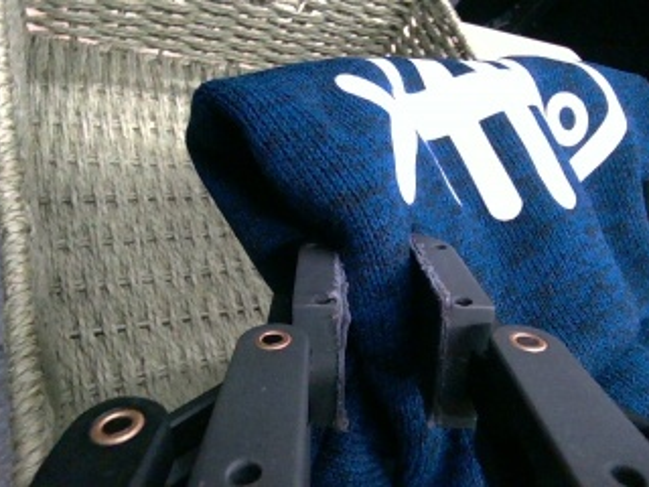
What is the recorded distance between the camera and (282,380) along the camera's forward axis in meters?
0.061

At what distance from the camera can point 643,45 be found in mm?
1303

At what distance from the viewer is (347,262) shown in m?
0.094

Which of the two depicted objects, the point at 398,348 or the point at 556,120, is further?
the point at 556,120

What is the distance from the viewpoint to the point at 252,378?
62 millimetres

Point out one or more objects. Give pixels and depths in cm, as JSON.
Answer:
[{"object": "blue sweater", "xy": [473, 234], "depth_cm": 13.5}]

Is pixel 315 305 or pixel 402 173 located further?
pixel 402 173

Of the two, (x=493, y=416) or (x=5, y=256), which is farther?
(x=5, y=256)

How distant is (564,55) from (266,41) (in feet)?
1.958

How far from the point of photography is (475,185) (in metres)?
0.141

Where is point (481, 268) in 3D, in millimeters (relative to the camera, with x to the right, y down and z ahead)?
(49, 8, 136)

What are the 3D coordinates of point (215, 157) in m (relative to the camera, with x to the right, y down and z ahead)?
(-0.026, -0.021, 0.108)

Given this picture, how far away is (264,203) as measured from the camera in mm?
106

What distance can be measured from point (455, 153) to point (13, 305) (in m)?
0.129

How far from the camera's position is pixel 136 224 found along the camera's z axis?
0.253m

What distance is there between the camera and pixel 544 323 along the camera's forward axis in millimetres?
143

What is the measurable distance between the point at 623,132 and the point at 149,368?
24.0 cm

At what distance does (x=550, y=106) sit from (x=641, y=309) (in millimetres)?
95
